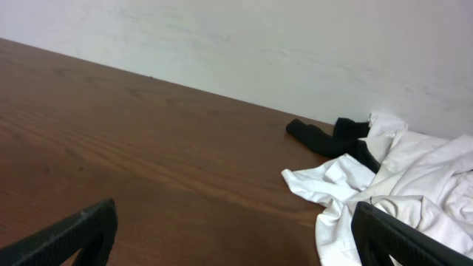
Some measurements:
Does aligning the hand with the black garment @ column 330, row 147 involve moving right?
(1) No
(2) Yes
(2)
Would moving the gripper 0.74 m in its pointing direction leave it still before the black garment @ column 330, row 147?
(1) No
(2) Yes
(1)
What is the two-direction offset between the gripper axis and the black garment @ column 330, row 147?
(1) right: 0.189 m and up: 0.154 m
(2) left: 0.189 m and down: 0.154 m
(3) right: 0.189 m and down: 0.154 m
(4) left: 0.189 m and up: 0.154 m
(3)
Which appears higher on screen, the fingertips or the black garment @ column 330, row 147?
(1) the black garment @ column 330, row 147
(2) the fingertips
(1)
